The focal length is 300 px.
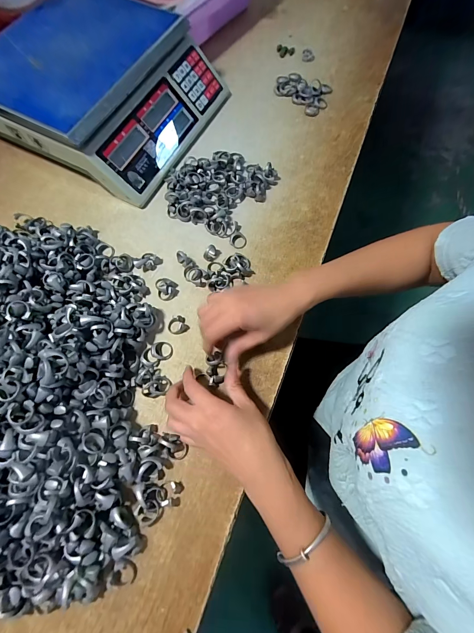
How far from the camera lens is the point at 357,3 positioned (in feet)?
1.97

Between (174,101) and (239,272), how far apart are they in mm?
297

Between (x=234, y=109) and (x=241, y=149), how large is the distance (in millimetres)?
104

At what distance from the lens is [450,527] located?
170 millimetres

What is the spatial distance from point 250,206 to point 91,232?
0.23 meters

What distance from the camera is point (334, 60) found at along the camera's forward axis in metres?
0.55

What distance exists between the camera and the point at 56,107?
1.277 ft

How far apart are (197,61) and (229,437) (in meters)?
0.55

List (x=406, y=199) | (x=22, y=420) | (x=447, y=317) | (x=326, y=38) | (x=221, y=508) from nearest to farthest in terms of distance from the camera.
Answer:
(x=447, y=317)
(x=22, y=420)
(x=221, y=508)
(x=326, y=38)
(x=406, y=199)

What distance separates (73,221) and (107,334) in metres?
0.21

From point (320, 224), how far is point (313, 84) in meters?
0.29

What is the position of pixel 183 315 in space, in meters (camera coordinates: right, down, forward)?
(-0.070, -0.003, 0.401)

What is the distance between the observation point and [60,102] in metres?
0.39

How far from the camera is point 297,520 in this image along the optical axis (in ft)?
0.93

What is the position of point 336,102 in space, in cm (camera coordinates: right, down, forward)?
(18.1, -38.8, 52.0)

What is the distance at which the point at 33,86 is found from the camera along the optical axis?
0.40 m

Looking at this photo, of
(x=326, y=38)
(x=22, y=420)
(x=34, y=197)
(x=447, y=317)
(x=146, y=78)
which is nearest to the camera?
(x=447, y=317)

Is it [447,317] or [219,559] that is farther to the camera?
[219,559]

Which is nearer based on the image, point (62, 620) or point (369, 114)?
point (62, 620)

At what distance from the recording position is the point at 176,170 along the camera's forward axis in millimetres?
463

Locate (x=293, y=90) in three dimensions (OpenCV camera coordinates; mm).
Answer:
(103, -408, 518)

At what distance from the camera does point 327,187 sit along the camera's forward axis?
46.0cm

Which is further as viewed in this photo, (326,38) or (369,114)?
(326,38)
